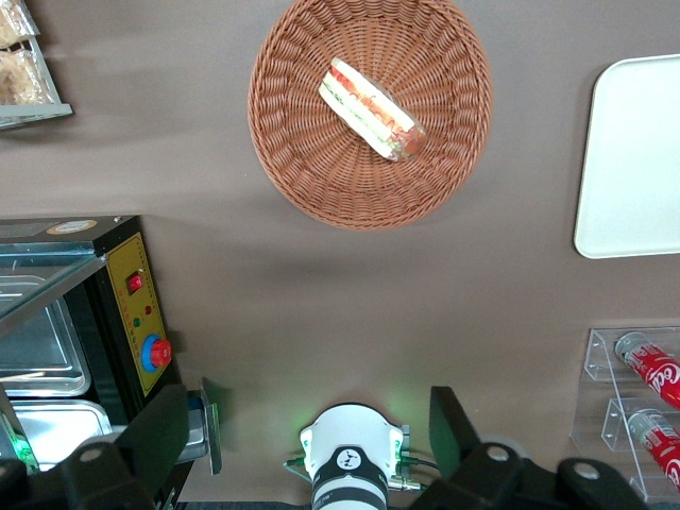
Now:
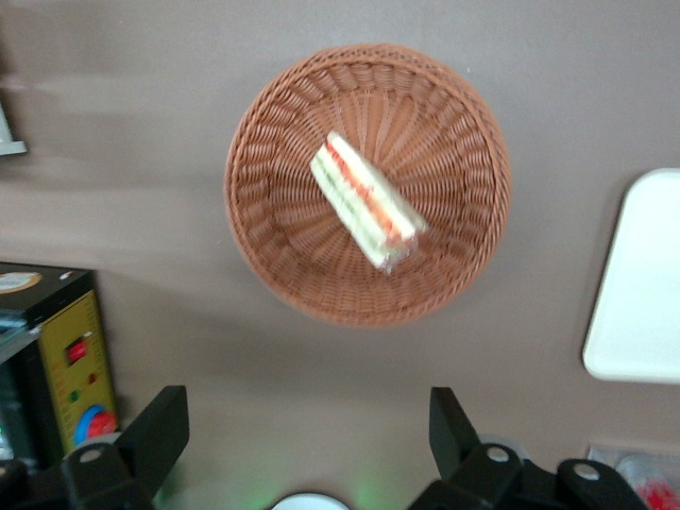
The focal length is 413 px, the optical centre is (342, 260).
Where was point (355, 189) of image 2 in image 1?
[360, 100]
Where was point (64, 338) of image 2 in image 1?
[124, 270]
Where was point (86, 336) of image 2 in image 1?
[140, 271]
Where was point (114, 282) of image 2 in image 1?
[157, 224]
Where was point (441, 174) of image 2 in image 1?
[432, 87]
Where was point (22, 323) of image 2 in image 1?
[91, 252]
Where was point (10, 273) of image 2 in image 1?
[69, 222]
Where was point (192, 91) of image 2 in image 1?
[210, 40]
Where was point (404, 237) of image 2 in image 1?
[406, 130]
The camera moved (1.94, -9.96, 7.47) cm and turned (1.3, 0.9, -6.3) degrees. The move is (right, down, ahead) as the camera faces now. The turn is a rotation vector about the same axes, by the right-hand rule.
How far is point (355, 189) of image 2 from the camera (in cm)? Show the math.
Same point in image 1: (360, 100)
Lens distortion: small
Without the rotation = (360, 100) rotated by (-1.3, -0.9, 6.3) degrees = (370, 113)
Shift in y = 113 - 189 = -76 px
Pixels from centre = 113 - 260 = -147 px
Depth = (focal length · move down - pixels from centre · move ahead) / shift = (413 · (-9.96) - (-147) · 7.47) / (-76) = (-4113.48 - (-1098.09)) / (-76) = -3015.39 / (-76) = 39.7 cm
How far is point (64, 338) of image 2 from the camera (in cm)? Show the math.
Same point in image 1: (124, 270)
Lens distortion: small
Without the rotation = (124, 270) rotated by (-1.3, -0.9, 6.3) degrees = (115, 255)
Shift in y = 255 - 338 = -83 px
Pixels from centre = 255 - 260 = -5 px
Depth = (focal length · move down - pixels from centre · move ahead) / shift = (413 · (-9.96) - (-5) · 7.47) / (-83) = (-4113.48 - (-37.35)) / (-83) = -4076.13 / (-83) = 49.1 cm
